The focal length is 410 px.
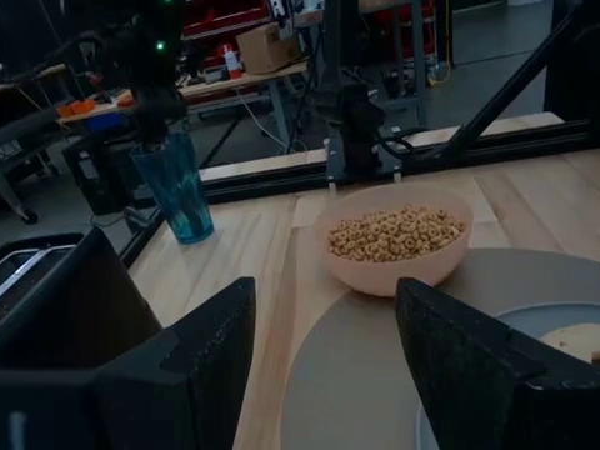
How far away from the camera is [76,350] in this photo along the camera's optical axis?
0.314 meters

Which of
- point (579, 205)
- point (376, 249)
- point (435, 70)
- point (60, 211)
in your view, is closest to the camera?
point (376, 249)

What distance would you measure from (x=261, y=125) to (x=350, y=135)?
10.519ft

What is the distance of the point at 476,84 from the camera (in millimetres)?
3655

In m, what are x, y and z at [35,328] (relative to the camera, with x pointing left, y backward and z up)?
(0.187, -0.282, -0.073)

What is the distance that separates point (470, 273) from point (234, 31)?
3.591m

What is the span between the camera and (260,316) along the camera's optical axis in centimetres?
45.5

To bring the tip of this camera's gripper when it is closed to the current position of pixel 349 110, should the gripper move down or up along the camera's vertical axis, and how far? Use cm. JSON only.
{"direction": "up", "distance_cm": 19.4}

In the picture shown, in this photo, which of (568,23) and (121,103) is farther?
(121,103)

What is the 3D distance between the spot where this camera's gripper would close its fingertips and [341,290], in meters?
0.362

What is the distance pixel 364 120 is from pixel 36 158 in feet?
13.074

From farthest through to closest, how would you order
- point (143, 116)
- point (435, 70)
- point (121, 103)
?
point (435, 70) → point (121, 103) → point (143, 116)

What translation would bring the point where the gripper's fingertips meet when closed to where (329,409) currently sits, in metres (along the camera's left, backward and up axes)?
(-0.015, -0.229, -0.135)

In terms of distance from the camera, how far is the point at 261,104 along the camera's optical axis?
12.752 feet

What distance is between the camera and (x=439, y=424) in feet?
0.272

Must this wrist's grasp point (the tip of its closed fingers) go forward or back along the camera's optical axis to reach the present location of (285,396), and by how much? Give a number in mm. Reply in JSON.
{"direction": "forward", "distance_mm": 249}

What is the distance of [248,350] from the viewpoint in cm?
9.4

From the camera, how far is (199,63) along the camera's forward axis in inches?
125.23

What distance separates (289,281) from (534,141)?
0.468m

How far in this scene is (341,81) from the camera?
1.969 ft

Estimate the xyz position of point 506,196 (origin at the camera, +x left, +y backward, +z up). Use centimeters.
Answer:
(-28.6, -55.9, 3.9)

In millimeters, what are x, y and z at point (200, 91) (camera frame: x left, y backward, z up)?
(654, -2660, 875)

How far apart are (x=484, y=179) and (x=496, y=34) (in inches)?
188.92

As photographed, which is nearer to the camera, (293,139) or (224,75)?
(224,75)

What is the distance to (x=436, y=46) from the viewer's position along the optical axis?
365.6cm

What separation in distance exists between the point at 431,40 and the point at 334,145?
3.357 metres

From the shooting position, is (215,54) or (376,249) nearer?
(376,249)
